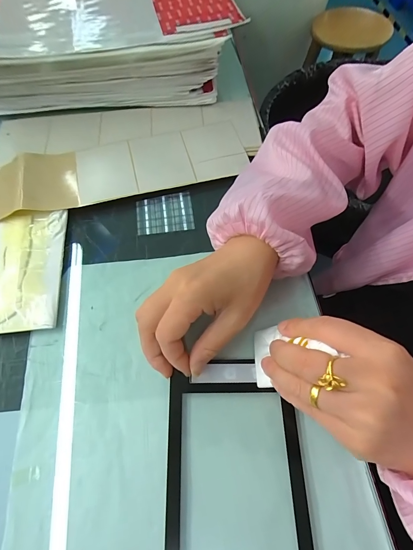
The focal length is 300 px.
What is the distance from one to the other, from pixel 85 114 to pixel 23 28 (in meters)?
0.119

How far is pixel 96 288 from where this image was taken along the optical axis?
11.81 inches

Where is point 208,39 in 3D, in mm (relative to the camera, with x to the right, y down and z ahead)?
(1, -272, 365)

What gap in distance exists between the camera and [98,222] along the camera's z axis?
1.083 ft

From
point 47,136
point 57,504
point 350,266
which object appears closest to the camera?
point 57,504

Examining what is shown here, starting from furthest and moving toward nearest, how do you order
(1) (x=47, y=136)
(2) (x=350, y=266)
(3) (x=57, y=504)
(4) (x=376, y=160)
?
(1) (x=47, y=136)
(2) (x=350, y=266)
(4) (x=376, y=160)
(3) (x=57, y=504)

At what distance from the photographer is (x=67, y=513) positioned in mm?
203

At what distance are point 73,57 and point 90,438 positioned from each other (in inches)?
15.79

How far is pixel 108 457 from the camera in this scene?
223 mm

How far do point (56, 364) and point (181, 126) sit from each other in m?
0.321

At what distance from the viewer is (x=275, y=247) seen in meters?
0.243

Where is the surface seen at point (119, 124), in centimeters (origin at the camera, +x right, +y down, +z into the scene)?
(-11.5, -19.5, 39.9)

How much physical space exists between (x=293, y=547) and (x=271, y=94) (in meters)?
0.864

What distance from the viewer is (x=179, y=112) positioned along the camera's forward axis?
0.411m

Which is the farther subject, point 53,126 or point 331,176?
point 53,126

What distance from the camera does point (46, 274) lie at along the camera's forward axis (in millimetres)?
295

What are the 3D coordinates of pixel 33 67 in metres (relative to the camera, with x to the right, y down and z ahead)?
(-0.200, -0.237, 0.350)

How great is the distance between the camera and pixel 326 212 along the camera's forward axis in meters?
0.272

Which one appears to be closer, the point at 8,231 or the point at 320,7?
the point at 8,231

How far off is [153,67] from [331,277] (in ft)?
1.119

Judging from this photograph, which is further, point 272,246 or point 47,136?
point 47,136

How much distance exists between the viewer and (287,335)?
23.4 cm

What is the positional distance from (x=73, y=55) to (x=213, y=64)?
0.165 meters
